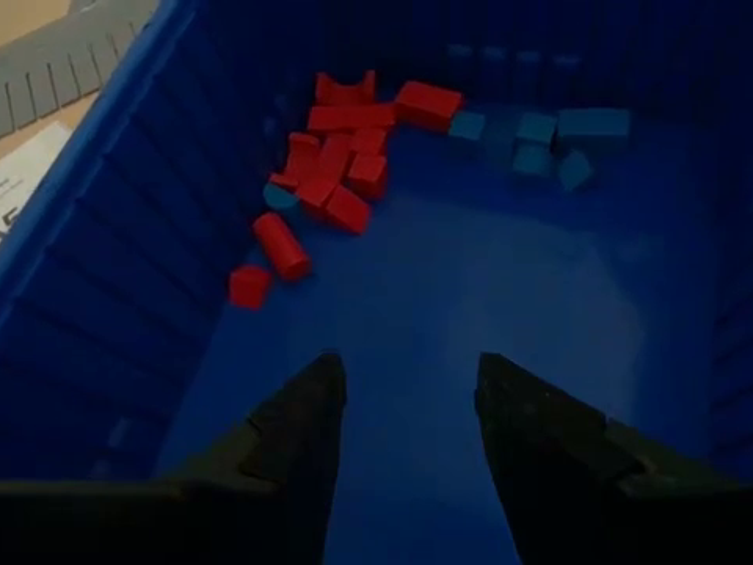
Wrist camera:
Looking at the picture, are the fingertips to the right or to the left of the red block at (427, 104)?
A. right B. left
B
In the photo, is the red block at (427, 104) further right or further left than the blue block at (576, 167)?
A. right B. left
B
